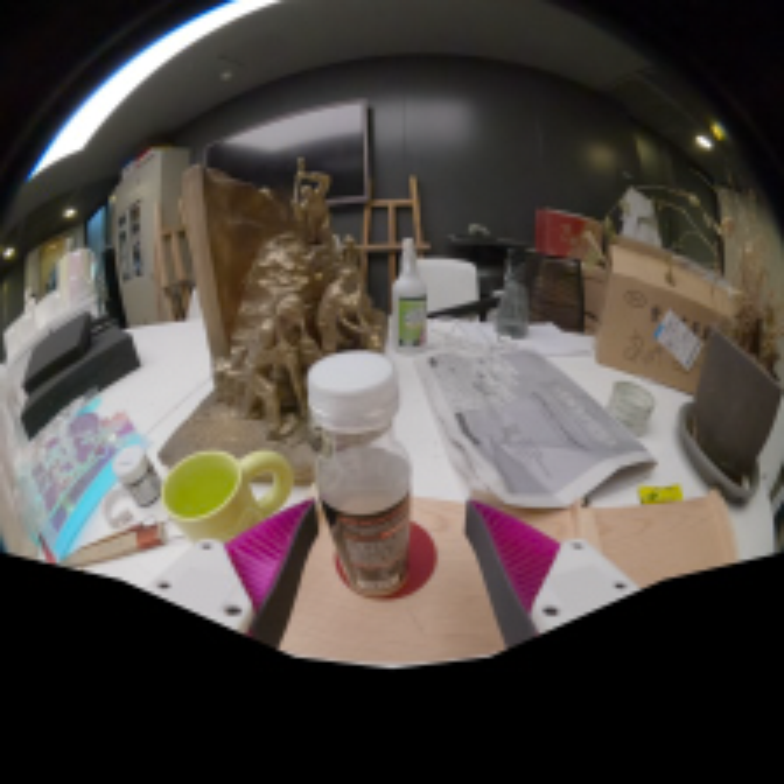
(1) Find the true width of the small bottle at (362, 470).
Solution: It measures about 4.6 cm.
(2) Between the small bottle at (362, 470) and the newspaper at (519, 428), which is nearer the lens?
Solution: Pretty sure it's the small bottle.
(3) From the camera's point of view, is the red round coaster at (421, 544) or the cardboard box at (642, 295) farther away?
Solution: The cardboard box lies farther out.
